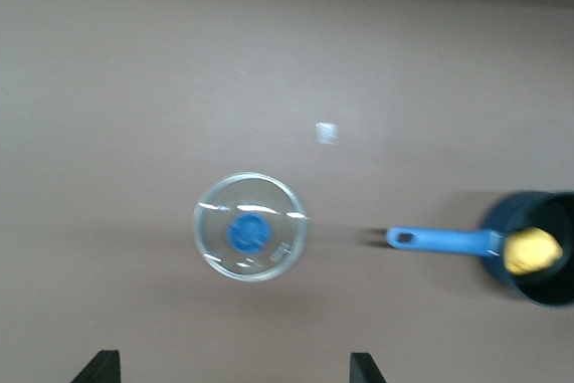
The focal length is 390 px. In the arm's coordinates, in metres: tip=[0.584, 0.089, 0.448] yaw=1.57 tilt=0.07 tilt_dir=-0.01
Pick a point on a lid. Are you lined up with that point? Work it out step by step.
Lid: at (252, 228)
Where the gripper would land: (255, 207)
Gap right in the image ≈ -0.003 m
Gap up in the image ≈ -0.022 m
Image right, in the arm's axes = (cos(yaw), sin(yaw)) = (cos(1.57), sin(1.57)) = (0.001, 1.000)
Image up, in the arm's axes = (-sin(yaw), cos(yaw)) = (-1.000, 0.001)
Move = gap right * image right + gap up * image up = -0.003 * (0.001, 1.000) + (-0.022) * (-1.000, 0.001) = (0.022, -0.003) m
Target = tip + move = (0.584, 0.089) + (0.022, -0.003) = (0.606, 0.086) m
Distance to move = sqrt(0.022^2 + (-0.003)^2) = 0.022 m
Lined up (within 0.02 m)? 0.022 >= 0.02, so no
